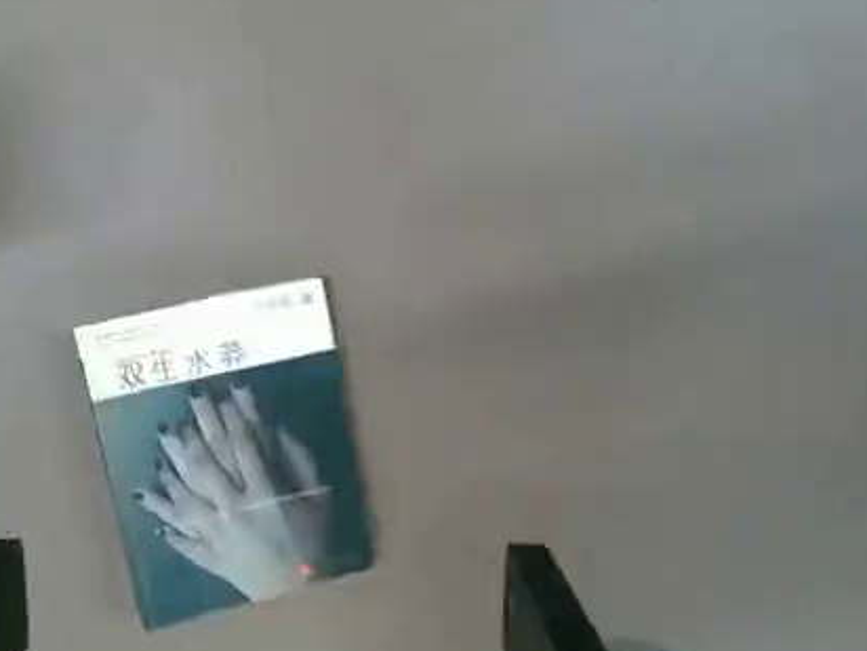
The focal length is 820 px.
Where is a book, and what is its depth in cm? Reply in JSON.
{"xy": [217, 395], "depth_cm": 54.2}
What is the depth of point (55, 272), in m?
0.553
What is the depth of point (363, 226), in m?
0.552
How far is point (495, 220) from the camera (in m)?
0.552
